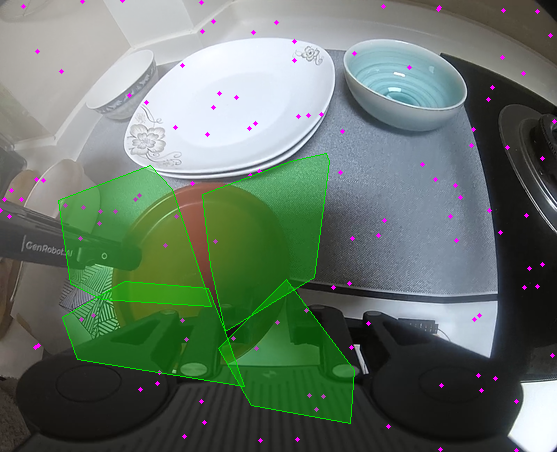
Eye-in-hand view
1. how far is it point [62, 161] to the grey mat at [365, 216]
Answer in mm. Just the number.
344
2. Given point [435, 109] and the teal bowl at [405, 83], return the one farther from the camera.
teal bowl at [405, 83]
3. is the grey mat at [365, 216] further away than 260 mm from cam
Nope
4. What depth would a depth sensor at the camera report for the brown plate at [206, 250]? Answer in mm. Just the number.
176
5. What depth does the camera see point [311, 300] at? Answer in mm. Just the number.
169
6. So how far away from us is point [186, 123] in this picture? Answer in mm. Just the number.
258
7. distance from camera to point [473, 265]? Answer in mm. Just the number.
148
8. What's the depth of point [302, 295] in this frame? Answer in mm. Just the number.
171
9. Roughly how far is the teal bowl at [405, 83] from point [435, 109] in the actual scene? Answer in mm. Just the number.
86
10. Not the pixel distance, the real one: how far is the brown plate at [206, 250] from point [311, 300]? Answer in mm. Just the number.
80
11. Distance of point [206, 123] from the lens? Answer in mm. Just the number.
252
